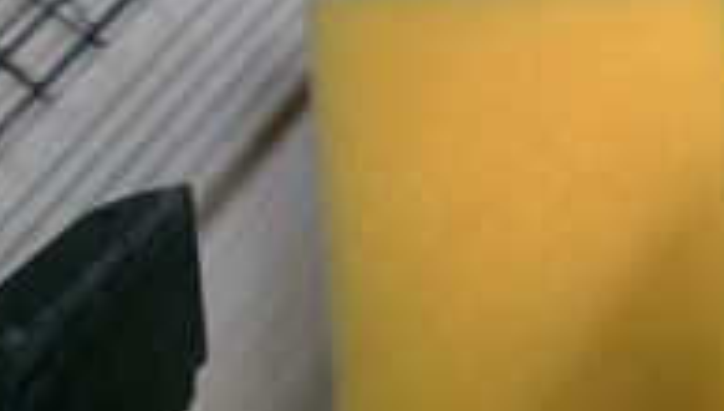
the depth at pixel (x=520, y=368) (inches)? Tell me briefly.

It's about 4.4 inches away.

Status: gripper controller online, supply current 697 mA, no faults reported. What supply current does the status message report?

The reported supply current is 697 mA.

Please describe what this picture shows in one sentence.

The picture shows a close, blurry view of a large yellow-orange surface on the right, a dark angular object at the lower left, and a pale, lined surface behind them with part of a black wire grid in the upper left corner.

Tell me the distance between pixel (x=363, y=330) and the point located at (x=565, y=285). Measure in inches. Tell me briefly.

Around 1.2 inches, point to point.

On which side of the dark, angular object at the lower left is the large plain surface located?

To its right

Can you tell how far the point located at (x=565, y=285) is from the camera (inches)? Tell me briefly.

Roughly 4.5 inches from the viewpoint.

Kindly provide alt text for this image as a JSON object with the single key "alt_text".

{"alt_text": "Close-up of a large yellow object beside a dark angular tip, with a pale grooved surface and black wire mesh behind."}

